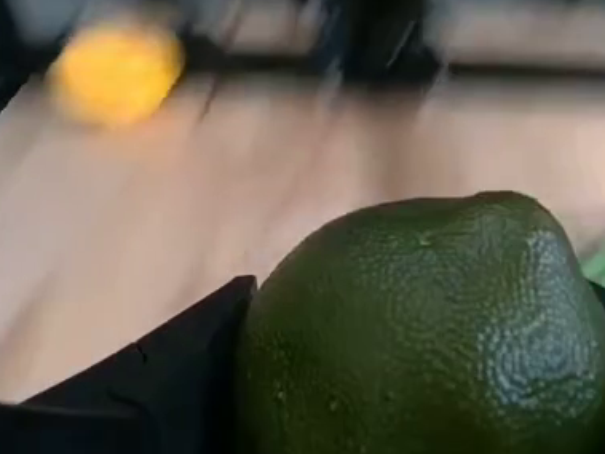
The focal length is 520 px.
| the point at (535, 397) depth (from camera) | 0.06 m |
| the point at (369, 422) depth (from camera) | 0.07 m |
| the point at (275, 29) distance from the point at (361, 18) | 0.10 m |
